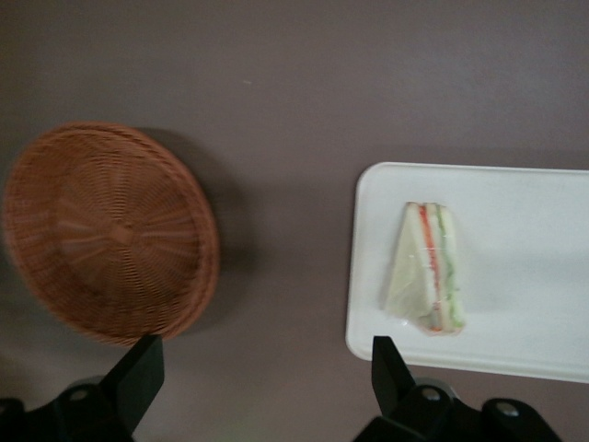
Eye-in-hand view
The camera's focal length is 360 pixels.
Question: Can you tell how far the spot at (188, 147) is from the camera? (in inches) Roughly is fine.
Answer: 18 inches

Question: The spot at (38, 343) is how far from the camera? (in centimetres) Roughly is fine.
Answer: 57 centimetres

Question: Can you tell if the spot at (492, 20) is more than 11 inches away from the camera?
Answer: Yes

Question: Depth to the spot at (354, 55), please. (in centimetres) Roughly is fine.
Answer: 39 centimetres

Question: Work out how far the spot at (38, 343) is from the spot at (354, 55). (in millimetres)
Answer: 635 millimetres

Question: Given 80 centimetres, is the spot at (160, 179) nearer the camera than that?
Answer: Yes

